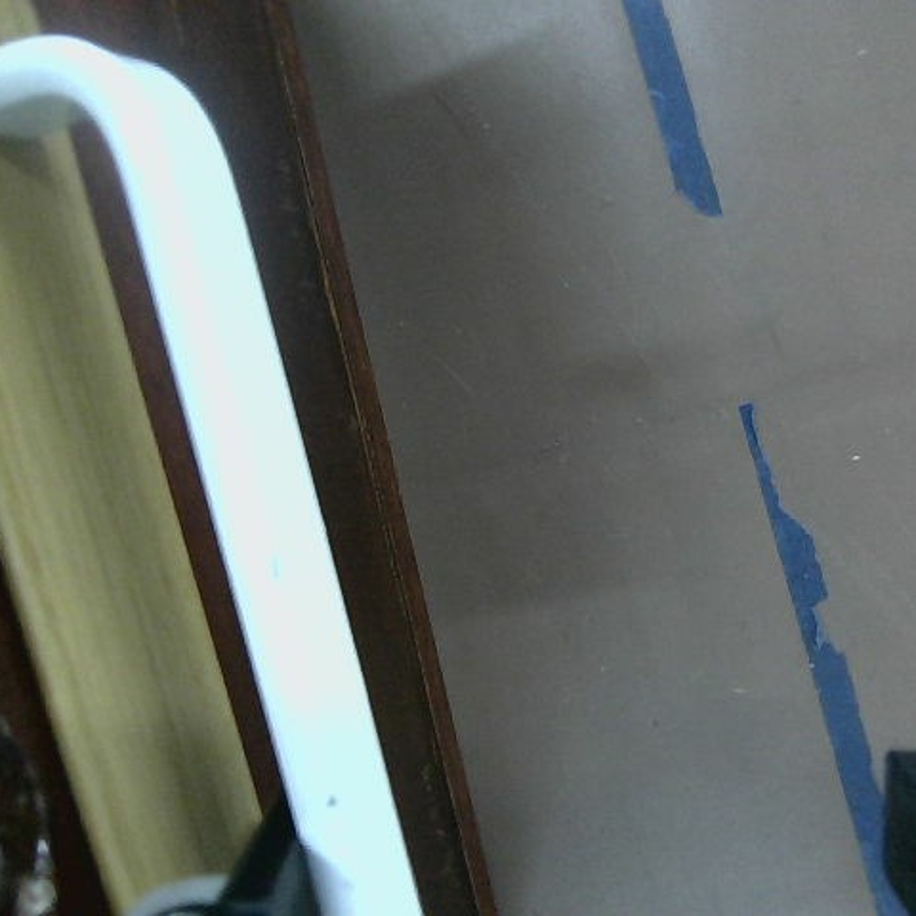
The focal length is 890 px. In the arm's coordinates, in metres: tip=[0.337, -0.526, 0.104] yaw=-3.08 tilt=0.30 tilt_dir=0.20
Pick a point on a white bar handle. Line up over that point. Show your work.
White bar handle: at (25, 86)
Going straight down, the gripper lands at: (694, 603)
Error right in the picture ≈ -0.071 m
Error up in the picture ≈ 0.117 m
Picture right, in the arm's axes = (cos(yaw), sin(yaw)) = (cos(-3.08), sin(-3.08)) = (-0.998, -0.062)
Picture up, in the arm's axes = (-sin(yaw), cos(yaw)) = (0.062, -0.998)
Move = error right × picture right + error up × picture up = -0.071 × (-0.998, -0.062) + 0.117 × (0.062, -0.998) = (0.078, -0.112) m
New position = tip + move = (0.337, -0.526) + (0.078, -0.112) = (0.415, -0.638) m
Distance to move = √(0.078² + (-0.112)²) = 0.136 m
Lined up before moving (within 0.02 m)? 0.136 ≥ 0.02, so no
